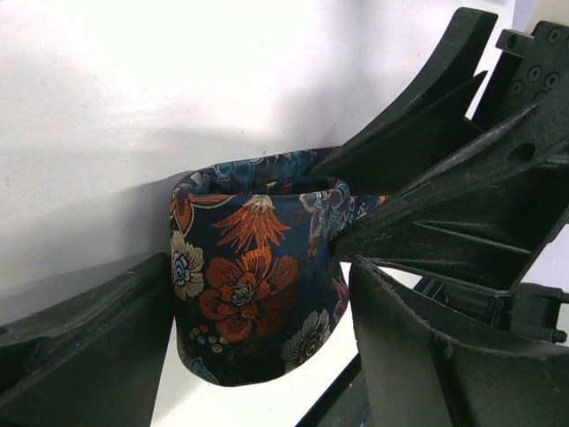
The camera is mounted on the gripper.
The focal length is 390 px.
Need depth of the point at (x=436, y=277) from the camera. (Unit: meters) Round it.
0.18 m

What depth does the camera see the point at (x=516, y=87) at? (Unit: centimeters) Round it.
18 cm

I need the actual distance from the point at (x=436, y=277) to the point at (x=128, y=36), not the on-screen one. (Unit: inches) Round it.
6 in

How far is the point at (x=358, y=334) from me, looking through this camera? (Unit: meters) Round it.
0.13 m

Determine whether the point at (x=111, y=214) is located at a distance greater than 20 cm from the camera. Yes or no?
no

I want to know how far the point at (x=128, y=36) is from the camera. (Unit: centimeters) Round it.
12 cm

